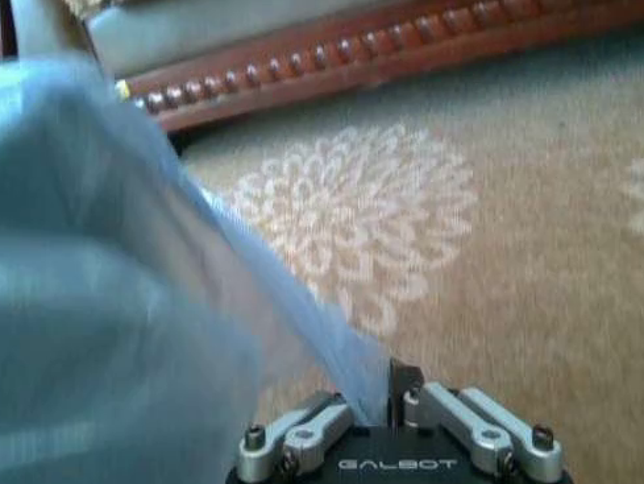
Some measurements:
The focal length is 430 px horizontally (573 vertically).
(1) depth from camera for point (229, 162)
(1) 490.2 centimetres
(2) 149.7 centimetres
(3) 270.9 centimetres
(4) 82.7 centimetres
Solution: (4) 82.7 centimetres
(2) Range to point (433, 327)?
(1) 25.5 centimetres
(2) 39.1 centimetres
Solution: (2) 39.1 centimetres
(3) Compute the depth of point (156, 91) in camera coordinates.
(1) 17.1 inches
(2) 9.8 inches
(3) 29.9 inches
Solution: (3) 29.9 inches
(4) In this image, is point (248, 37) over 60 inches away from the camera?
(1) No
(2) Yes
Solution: (1) No
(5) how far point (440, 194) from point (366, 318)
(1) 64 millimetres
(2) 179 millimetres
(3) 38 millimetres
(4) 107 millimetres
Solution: (2) 179 millimetres
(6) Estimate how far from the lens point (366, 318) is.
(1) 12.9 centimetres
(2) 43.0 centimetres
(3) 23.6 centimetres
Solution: (2) 43.0 centimetres
